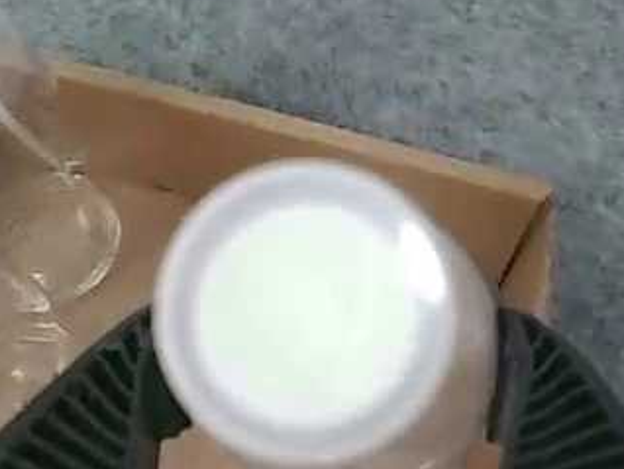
Prompt: Depth of the surface at 261,8 from the viewer? A rough figure will do.
Response: 0.37 meters

Prompt: Which one is deeper in the image, the surface at 93,399 or the surface at 534,201?
Response: The surface at 534,201

Prompt: What's the straight distance from the surface at 501,142 over to the surface at 534,201? A rough figure will do.
Response: 0.08 meters

